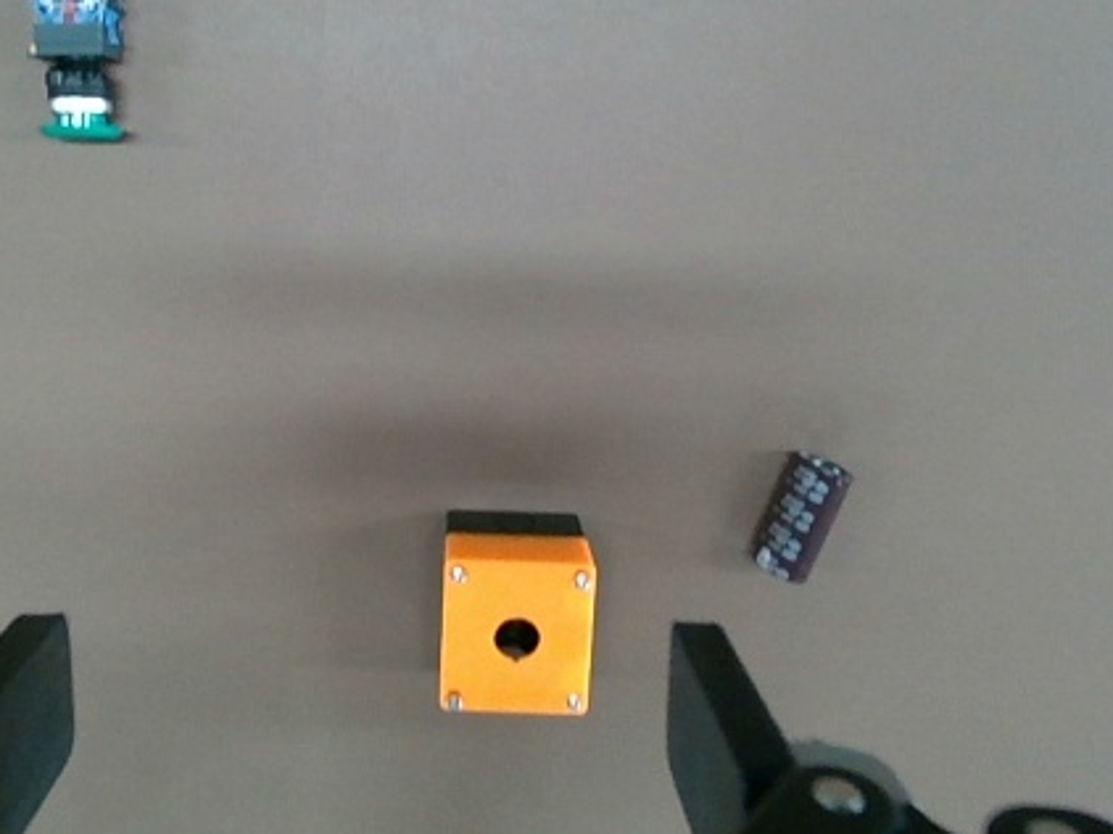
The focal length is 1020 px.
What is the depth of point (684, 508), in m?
0.54
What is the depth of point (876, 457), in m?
0.54
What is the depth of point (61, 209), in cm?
51.8
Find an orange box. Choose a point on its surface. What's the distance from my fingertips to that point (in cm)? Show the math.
Where the fingertips would meet: pixel (379, 647), depth ~ 16.4 cm
Orange box: pixel (520, 613), depth ~ 48.9 cm
Ahead = object depth - fingertip depth = 48.9 - 16.4 = 32.5 cm
Right of the fingertips ~ 4.6 cm
Down from the fingertips ~ 10.2 cm
Total distance = sqrt(ahead**2 + right**2 + down**2) = sqrt(32.5**2 + 4.6**2 + 10.2**2) = 34.4 cm
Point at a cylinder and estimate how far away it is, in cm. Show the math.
Location: (800, 515)
Opposite edges: (771, 574), (824, 459)
Size in pixels = sqrt((824 - 771)**2 + (574 - 459)**2) = 127 px
Actual size ~ 6.7 cm
Depth = focal length * actual size / size in pixels = 1020 * 6.7 / 127 = 53.8 cm
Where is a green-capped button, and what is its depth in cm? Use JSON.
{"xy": [75, 48], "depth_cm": 47.7}
